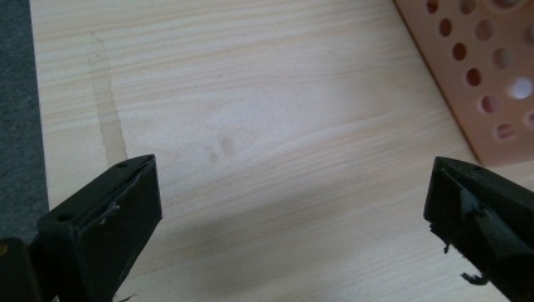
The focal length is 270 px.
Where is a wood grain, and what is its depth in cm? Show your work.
Location: (275, 96)
Opposite edges: (45, 151), (469, 151)
Span in pixels = 469 - 45 = 424 px
Actual span ≈ 21.8 cm
Distance = focal length × actual span / span in pixels = 270 × 21.8 / 424 = 13.9 cm
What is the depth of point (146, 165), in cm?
8.2
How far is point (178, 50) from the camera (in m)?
0.151
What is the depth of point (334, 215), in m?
0.134
